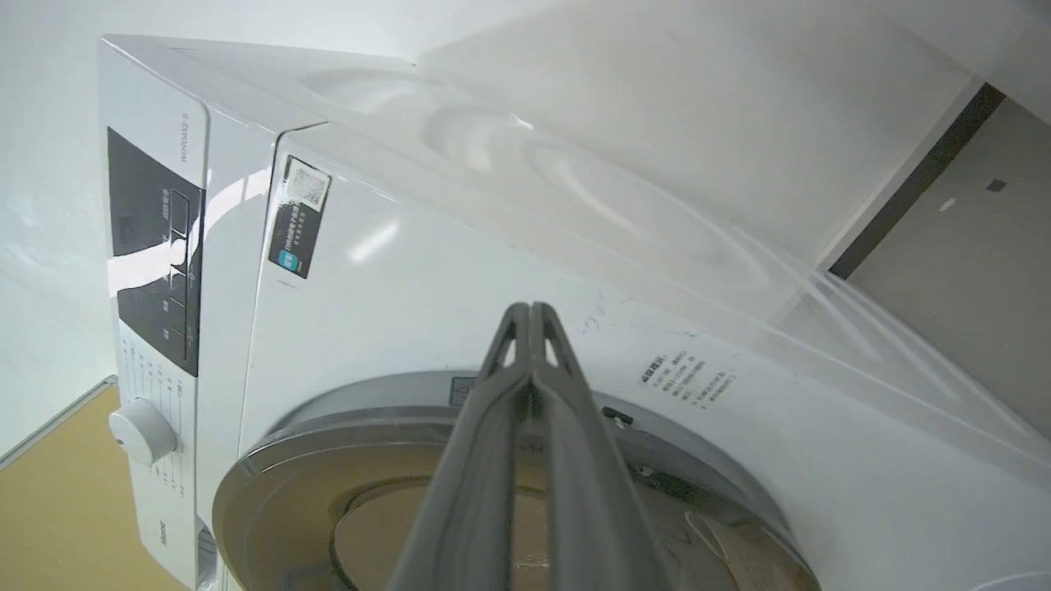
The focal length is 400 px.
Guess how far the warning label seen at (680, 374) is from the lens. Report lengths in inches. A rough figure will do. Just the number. 9
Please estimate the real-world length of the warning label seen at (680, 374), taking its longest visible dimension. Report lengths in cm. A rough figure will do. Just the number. 5
